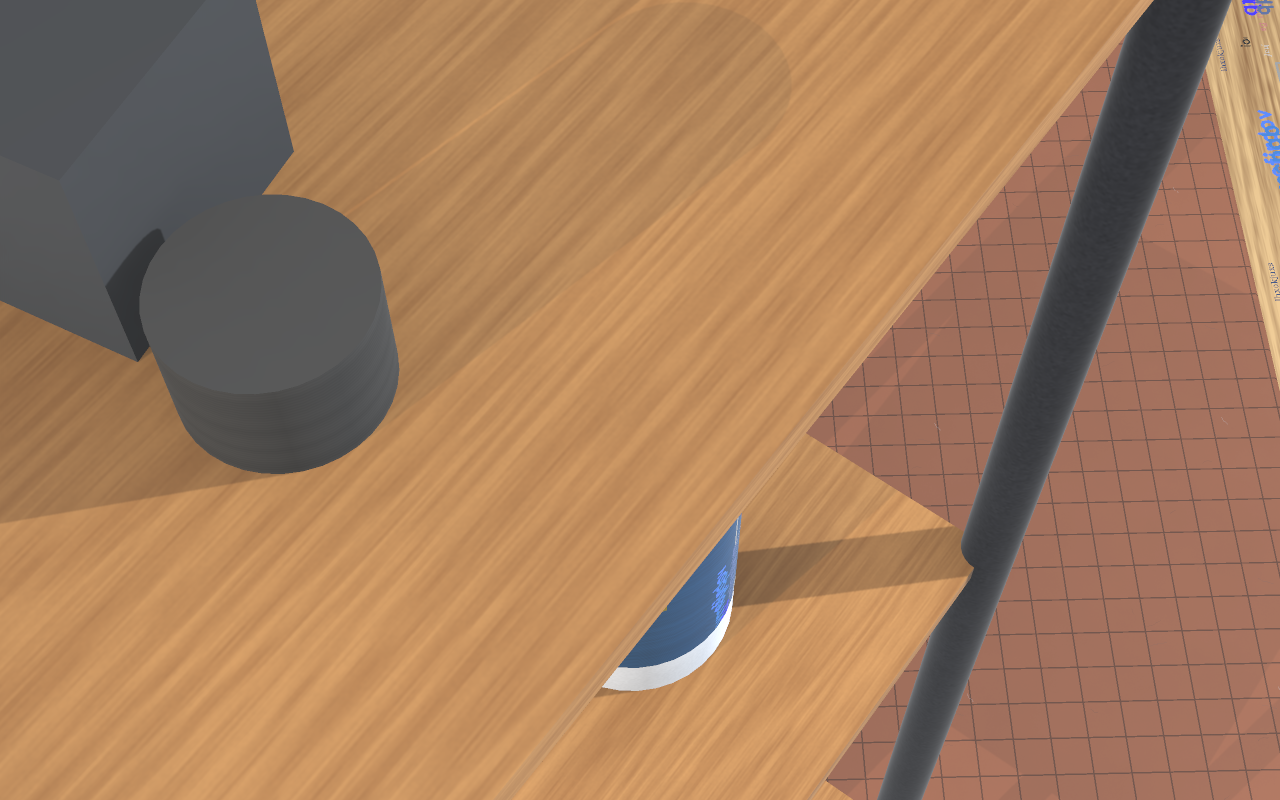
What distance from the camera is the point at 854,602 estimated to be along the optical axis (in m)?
0.486

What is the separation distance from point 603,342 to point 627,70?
0.157 feet

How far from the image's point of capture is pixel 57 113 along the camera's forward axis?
0.224 meters

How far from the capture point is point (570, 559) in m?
0.239

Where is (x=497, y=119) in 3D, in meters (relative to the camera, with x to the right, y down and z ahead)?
(-0.021, -0.041, 0.275)

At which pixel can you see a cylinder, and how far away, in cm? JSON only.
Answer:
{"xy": [272, 332], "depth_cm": 23.2}

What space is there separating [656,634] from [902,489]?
59.9cm

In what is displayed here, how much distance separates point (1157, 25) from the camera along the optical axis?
31.4cm

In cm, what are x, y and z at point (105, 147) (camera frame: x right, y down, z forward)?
(-6.4, -3.0, 22.6)

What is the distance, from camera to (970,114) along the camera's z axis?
0.275m

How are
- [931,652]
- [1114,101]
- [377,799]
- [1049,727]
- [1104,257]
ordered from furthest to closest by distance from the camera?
[1049,727]
[931,652]
[1104,257]
[1114,101]
[377,799]

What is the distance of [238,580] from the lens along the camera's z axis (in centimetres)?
23.7

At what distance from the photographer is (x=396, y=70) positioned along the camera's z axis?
0.280 meters

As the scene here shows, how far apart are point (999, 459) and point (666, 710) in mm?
104

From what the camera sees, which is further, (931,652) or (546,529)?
(931,652)

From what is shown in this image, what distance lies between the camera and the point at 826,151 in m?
0.272

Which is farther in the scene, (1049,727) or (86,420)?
(1049,727)

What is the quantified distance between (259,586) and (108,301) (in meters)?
0.042
